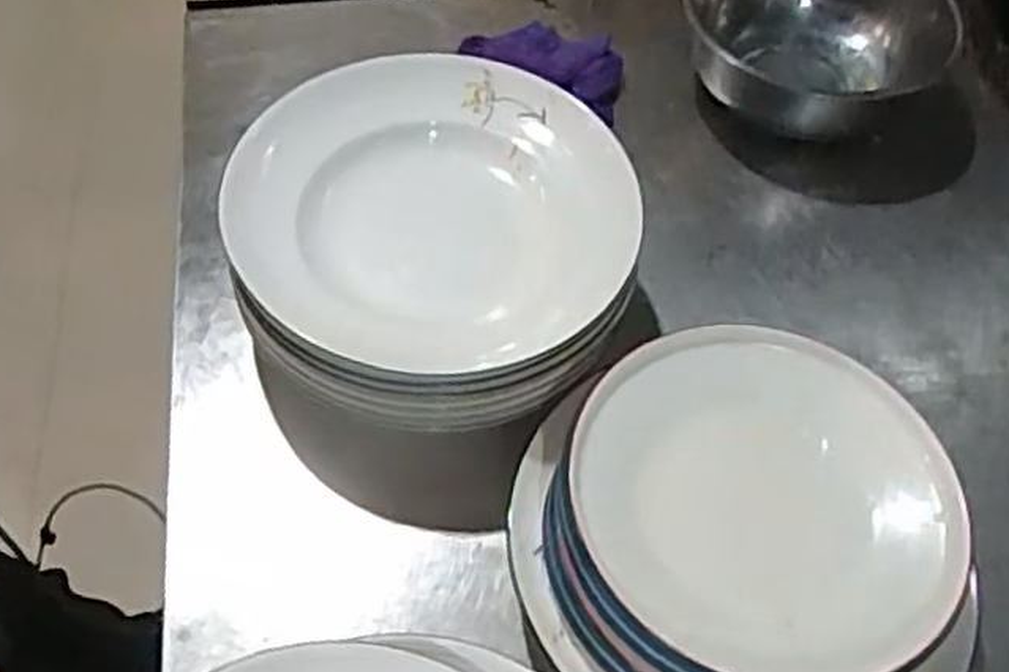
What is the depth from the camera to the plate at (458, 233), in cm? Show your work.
Edges: (218, 214), (645, 214)
Physical size parallel to the image plane ≈ 30.9 cm
Apparent size = 645 − 218 = 427 px
Focal length ≈ 960 px
Distance = focal length × physical size ÷ apparent size = 960 × 30.9 ÷ 427 = 69.5 cm
